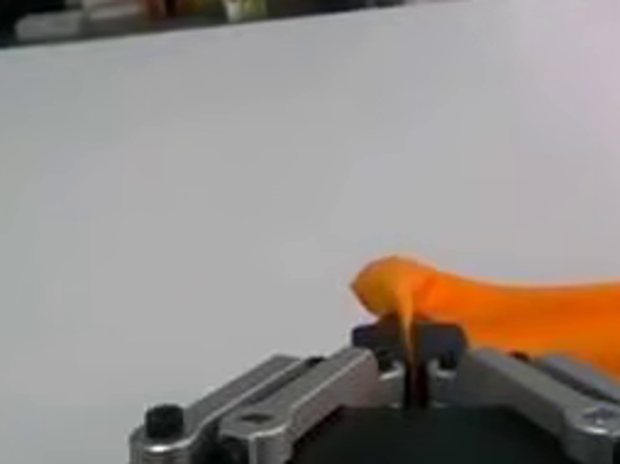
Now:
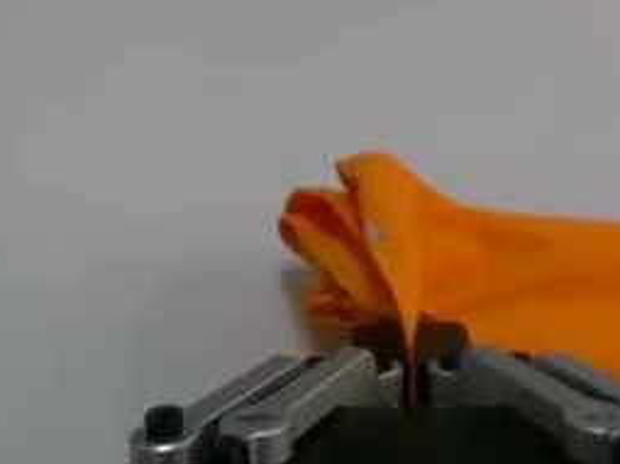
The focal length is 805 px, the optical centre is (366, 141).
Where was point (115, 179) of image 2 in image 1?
[53, 385]
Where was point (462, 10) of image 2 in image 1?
[403, 124]
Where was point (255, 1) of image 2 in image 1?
[195, 160]
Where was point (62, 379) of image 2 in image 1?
out of view
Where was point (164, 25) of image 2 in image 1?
[104, 206]
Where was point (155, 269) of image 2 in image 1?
out of view
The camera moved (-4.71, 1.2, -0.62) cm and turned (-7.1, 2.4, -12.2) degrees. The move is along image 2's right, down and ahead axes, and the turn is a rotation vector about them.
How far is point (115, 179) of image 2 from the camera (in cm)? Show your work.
In image 1: (53, 385)
Lens distortion: small
Without the rotation = (53, 385) rotated by (7.1, -2.4, 12.2) degrees = (-12, 210)
Disparity in x = -12 - 115 = -127 px
Pixels from centre = -12 - 366 = -378 px
Depth = (focal length * move right - pixels from centre * move ahead) / disparity = (805 * (-4.71) - (-378) * (-0.62)) / (-127) = (-3791.55 - 234.36) / (-127) = -4025.91 / (-127) = 31.7 cm
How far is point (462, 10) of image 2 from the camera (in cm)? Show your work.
In image 1: (403, 124)
Lens distortion: small
Without the rotation = (403, 124) rotated by (7.1, -2.4, 12.2) degrees = (383, 29)
Disparity in x = 383 - 462 = -79 px
Pixels from centre = 383 - 366 = 17 px
Depth = (focal length * move right - pixels from centre * move ahead) / disparity = (805 * (-4.71) - 17 * (-0.62)) / (-79) = (-3791.55 - (-10.54)) / (-79) = -3781.01 / (-79) = 47.9 cm
